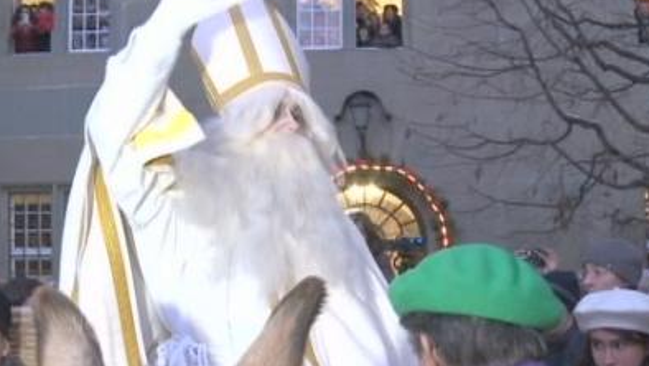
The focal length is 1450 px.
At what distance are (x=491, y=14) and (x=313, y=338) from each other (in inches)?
510

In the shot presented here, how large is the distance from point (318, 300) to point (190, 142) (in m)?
1.86

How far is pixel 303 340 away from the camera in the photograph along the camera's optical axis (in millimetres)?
2162

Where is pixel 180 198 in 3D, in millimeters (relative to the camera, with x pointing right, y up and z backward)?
(-415, -45, -4190)

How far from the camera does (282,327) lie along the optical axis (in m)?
2.15

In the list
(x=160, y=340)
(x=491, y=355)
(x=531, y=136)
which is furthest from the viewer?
(x=531, y=136)

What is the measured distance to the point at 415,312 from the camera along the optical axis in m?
2.97

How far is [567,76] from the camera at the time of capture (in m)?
16.0

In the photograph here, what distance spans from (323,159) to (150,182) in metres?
0.79

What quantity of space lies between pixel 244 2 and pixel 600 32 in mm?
12347

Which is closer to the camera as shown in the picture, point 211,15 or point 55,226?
point 211,15

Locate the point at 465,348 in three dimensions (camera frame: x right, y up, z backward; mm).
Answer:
(279, -328, -2867)

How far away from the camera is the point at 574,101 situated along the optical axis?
1592 cm

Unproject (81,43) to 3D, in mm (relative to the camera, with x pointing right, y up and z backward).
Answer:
(-2955, 1692, -17785)

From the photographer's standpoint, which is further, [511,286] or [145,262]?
[145,262]

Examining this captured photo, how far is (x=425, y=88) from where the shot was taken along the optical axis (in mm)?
16853

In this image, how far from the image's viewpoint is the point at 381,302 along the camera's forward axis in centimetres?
442

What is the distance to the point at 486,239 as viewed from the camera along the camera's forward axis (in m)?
16.7

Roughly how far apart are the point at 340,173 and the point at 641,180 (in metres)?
8.56

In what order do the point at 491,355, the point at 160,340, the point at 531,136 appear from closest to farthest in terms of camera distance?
1. the point at 491,355
2. the point at 160,340
3. the point at 531,136

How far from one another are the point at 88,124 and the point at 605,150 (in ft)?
31.3

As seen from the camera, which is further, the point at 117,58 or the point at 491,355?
the point at 117,58

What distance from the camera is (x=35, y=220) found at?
17.6 metres
